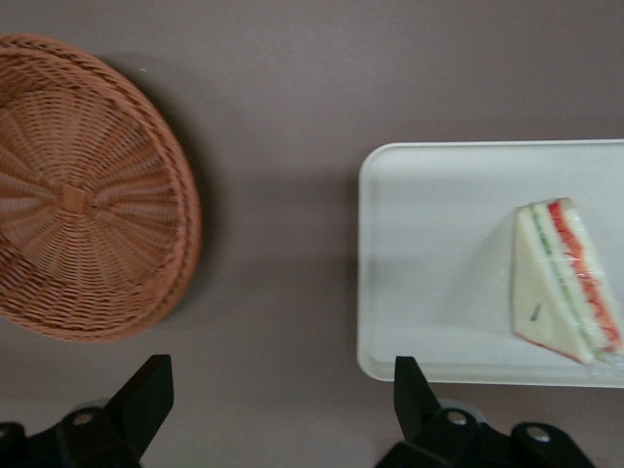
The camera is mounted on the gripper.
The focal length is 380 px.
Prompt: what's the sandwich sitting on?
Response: a white tray

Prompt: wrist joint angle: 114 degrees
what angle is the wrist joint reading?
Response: the wrist joint is reading 114 degrees.

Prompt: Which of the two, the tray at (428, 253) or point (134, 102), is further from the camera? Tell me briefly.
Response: Farther: the tray at (428, 253)

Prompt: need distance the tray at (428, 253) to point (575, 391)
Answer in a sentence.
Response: The distance is about 24.0 cm.

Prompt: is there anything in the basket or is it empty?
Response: the basket looks empty.

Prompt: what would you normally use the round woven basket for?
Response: holding bread or fruit

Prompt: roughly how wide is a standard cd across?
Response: a standard cd is about 12 centimetres across.

